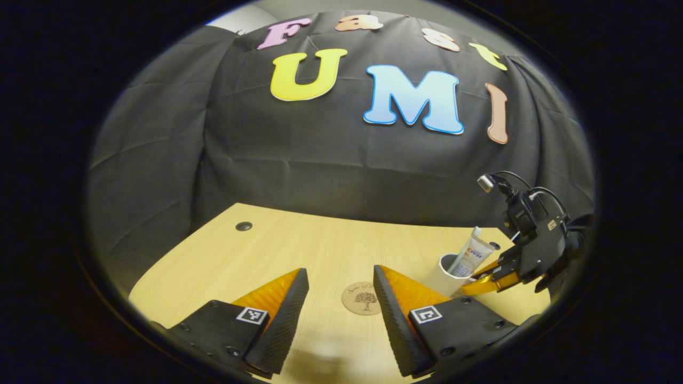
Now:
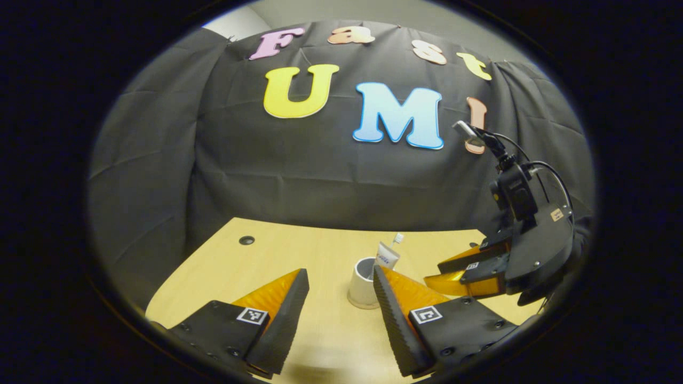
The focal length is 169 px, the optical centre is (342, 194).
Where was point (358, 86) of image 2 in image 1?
[369, 69]
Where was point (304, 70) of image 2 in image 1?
[311, 55]
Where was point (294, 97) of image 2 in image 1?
[301, 80]
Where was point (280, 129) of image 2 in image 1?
[287, 113]
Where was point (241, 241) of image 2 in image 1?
[238, 227]
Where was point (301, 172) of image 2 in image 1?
[308, 156]
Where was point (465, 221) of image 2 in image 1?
[486, 216]
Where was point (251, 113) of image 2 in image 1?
[258, 99]
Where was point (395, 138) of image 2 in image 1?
[410, 121]
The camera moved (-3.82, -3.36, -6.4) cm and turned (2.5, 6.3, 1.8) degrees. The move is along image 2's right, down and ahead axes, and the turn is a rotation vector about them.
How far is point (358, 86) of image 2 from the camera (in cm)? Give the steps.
Same point in image 1: (369, 69)
Lens distortion: too large to triangulate
Depth by eye ~ 62.9 cm
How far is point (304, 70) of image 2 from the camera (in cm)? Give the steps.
Same point in image 1: (311, 55)
Lens distortion: too large to triangulate
Depth by eye ~ 58.6 cm
